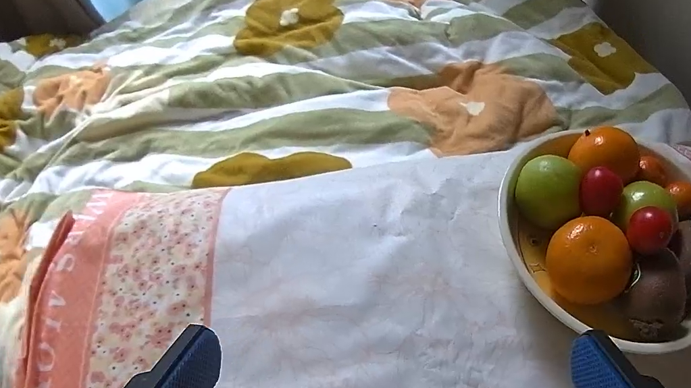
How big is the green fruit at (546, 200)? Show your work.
Real size: about 5.2 cm
Endpoints: (546, 155), (547, 229)
Size in pixels = sqrt((547 - 546)^2 + (229 - 155)^2) = 74 px
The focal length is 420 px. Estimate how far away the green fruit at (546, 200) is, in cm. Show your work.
Distance from the camera = focal length * real size / size in pixels = 420 * 5.2 / 74 = 29.5 cm
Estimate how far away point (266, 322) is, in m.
0.263
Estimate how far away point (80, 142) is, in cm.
66.8
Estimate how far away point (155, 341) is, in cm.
25.0
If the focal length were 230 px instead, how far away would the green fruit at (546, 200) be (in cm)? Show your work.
Distance from the camera = focal length * real size / size in pixels = 230 * 5.2 / 74 = 16.2 cm
